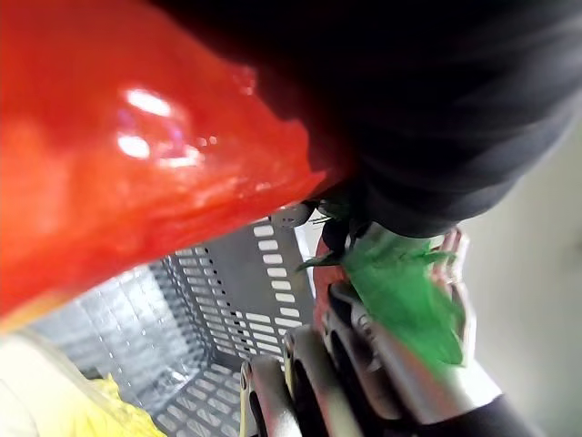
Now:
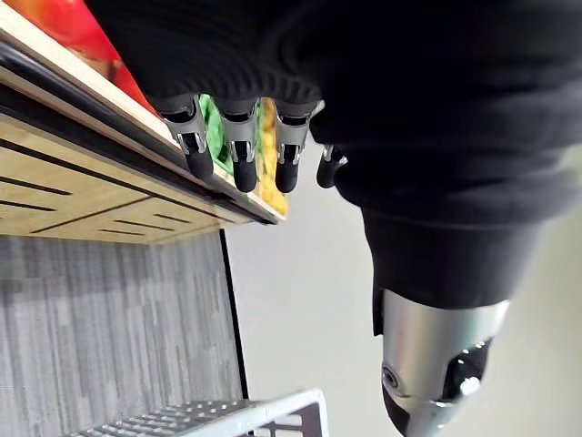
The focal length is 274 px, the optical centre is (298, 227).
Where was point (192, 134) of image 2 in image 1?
moved
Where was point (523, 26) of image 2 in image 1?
on the gripper
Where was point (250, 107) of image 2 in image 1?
moved
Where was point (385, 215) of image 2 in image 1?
on the gripper
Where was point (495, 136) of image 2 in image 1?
on the gripper
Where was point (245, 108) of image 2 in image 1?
moved
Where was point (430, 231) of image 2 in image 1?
on the gripper
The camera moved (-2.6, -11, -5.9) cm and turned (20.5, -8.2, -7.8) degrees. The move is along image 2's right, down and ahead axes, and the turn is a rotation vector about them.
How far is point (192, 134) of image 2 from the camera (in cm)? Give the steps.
Match in image 1: it moved, so can't triangulate
Depth by eye ~ 13.3 cm
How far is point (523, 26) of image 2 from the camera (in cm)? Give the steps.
Match in image 1: it moves with the camera, so can't triangulate
Depth by eye ~ 4.1 cm
